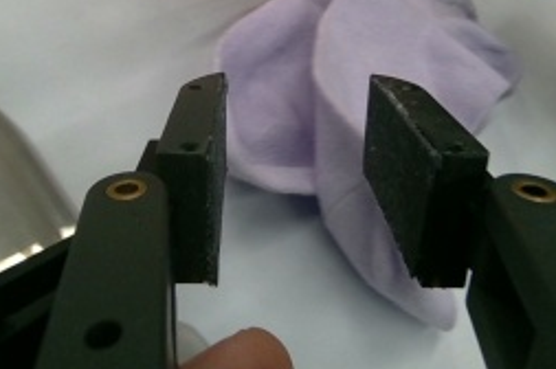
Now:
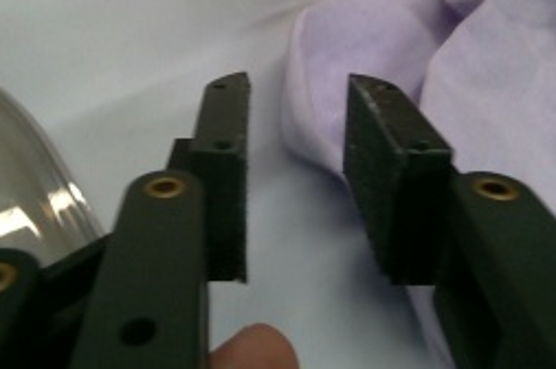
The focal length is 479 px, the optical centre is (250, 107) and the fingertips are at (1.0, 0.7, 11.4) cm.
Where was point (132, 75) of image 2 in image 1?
[104, 90]
